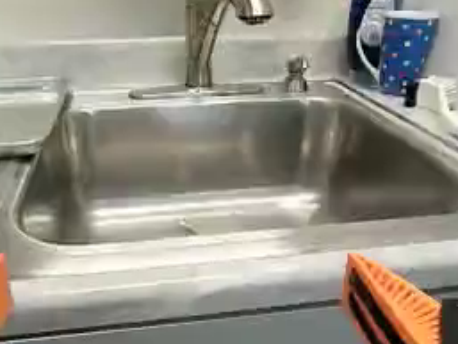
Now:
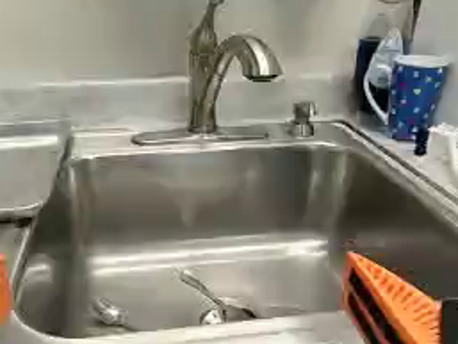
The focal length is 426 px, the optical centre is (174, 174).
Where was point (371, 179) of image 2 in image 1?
[363, 131]
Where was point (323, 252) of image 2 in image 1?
[316, 204]
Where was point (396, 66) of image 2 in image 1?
[387, 21]
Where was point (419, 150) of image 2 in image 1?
[409, 102]
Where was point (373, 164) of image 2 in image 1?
[365, 117]
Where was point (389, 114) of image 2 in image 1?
[380, 70]
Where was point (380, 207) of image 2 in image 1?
[372, 158]
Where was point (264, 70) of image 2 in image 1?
[258, 10]
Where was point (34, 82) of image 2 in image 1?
[33, 40]
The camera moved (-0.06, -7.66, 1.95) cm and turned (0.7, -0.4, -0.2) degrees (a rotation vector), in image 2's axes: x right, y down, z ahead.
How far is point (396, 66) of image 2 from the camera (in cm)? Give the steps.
In image 1: (387, 21)
Lens distortion: small
With the camera's turn undone = (387, 21) rotated by (-0.7, 0.4, 0.2) degrees = (390, 27)
Disparity in y = 27 - 66 = -39 px
Pixels from centre = 27 - 174 = -147 px
Depth = (focal length * move down - pixels from centre * move ahead) / disparity = (426 * (-7.66) - (-147) * 1.95) / (-39) = (-3263.16 - (-286.65)) / (-39) = -2976.51 / (-39) = 76.3 cm
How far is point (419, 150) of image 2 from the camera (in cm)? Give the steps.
In image 1: (409, 102)
Lens distortion: small
With the camera's turn undone = (409, 102) rotated by (-0.7, 0.4, 0.2) degrees = (413, 108)
Disparity in y = 108 - 150 = -42 px
Pixels from centre = 108 - 174 = -66 px
Depth = (focal length * move down - pixels from centre * move ahead) / disparity = (426 * (-7.66) - (-66) * 1.95) / (-42) = (-3263.16 - (-128.7)) / (-42) = -3134.46 / (-42) = 74.6 cm
